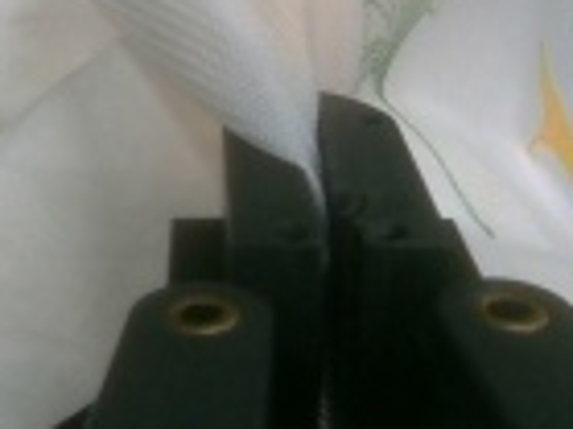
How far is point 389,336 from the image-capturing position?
3.16 inches

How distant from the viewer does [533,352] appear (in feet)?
0.220

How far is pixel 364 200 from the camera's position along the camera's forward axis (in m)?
0.086

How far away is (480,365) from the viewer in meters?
0.065

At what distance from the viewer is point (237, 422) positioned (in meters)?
0.060

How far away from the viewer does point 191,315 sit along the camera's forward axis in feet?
0.238

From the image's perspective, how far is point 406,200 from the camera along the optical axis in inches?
3.39
